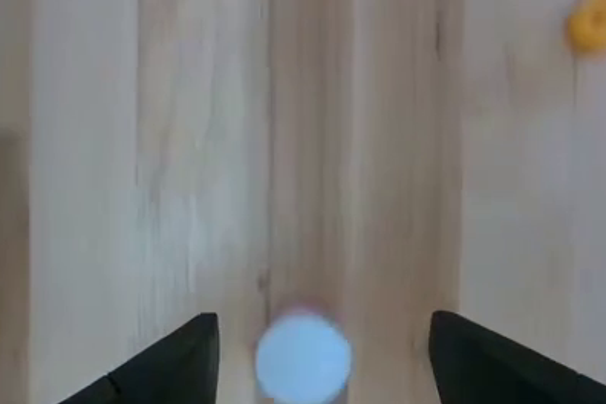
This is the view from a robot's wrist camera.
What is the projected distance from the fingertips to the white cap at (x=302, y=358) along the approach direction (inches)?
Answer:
0.9in
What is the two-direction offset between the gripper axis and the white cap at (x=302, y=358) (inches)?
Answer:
left: 0.1in, then down: 0.8in
